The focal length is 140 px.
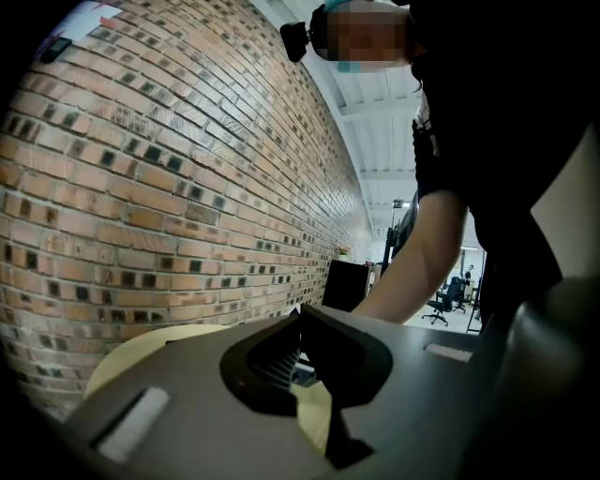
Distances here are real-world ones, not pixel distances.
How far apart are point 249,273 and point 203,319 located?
0.275 metres

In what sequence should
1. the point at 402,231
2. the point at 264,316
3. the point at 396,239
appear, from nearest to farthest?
the point at 264,316, the point at 402,231, the point at 396,239

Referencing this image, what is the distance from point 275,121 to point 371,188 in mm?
3019

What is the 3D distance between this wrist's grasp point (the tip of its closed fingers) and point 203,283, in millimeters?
501

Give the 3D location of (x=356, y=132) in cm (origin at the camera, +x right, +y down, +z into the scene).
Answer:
(83.2, -155.8, 173.9)

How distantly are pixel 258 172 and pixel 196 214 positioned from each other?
34.5 cm

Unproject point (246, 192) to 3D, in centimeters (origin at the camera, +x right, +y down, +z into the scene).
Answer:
(-23.6, -19.4, 57.6)

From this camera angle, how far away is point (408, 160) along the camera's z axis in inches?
78.74

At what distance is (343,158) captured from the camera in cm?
178.8

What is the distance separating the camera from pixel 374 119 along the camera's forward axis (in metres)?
1.442

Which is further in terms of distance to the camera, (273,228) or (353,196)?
(353,196)

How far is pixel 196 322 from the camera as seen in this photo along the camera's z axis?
0.405 metres

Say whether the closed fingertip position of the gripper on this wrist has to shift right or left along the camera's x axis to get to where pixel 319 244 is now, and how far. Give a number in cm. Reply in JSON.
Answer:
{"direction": "right", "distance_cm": 16.1}

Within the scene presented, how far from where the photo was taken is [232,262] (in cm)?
54.4

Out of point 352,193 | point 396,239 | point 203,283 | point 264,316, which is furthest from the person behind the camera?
point 352,193

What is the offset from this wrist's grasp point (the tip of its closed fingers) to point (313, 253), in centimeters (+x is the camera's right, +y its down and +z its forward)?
(10.2, 8.3, 107.2)

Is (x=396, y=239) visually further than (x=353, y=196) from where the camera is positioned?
No

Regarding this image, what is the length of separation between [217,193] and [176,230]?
196 mm

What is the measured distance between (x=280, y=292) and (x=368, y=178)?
278.1 centimetres

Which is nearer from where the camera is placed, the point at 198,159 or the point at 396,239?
the point at 198,159

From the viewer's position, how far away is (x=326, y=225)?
1.379 metres

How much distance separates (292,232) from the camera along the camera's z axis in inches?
35.19

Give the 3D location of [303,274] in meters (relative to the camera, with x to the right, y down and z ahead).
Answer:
(0.021, 0.282, 1.061)

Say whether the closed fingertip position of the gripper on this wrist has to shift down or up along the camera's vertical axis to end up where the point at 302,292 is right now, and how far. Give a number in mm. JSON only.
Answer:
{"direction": "down", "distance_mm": 388}

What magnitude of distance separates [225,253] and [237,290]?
0.584 ft

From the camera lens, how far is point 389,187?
9.315 ft

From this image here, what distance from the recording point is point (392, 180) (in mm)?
2386
